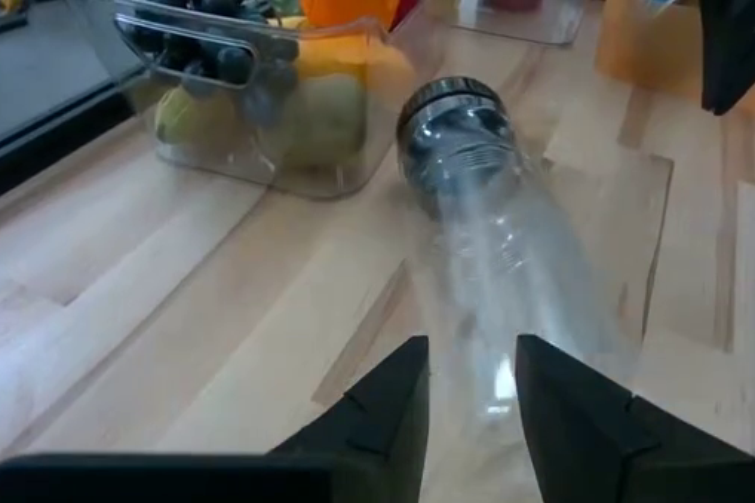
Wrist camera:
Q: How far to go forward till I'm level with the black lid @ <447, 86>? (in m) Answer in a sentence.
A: The axial distance from the jaws to the black lid @ <447, 86> is 0.186 m.
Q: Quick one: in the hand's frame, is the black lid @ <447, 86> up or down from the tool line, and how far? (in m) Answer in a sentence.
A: In the end effector's frame, the vertical correction needed to align with the black lid @ <447, 86> is 0.059 m up.
